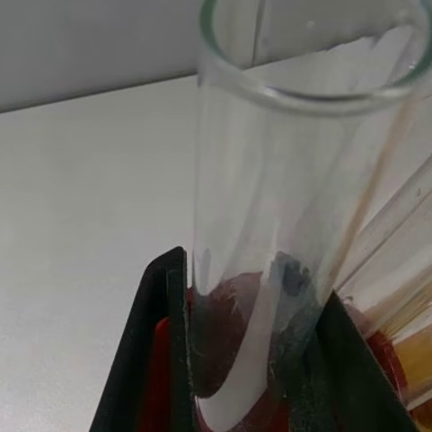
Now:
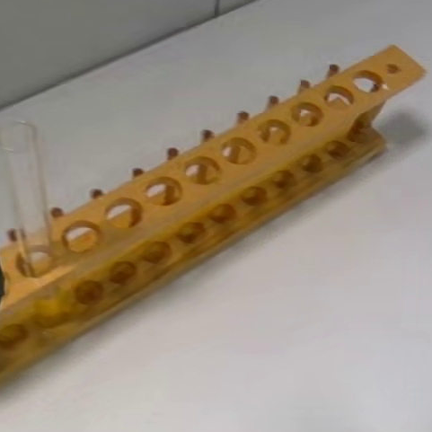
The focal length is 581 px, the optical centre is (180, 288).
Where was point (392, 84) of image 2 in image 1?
out of view
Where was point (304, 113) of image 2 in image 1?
out of view
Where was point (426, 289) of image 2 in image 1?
out of view
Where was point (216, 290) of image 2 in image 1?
out of view
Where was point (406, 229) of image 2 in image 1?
out of view
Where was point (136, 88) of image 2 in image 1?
out of view
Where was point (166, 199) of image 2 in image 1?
out of view
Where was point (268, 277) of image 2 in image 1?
out of view
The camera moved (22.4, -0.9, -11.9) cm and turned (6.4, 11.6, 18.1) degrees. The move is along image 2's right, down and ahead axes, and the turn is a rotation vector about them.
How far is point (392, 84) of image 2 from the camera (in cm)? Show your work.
Same point in image 1: out of view, so can't triangulate
Estimated depth ≈ 42.5 cm
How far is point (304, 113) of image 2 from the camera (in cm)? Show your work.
Same point in image 1: out of view, so can't triangulate
Estimated depth ≈ 40.8 cm
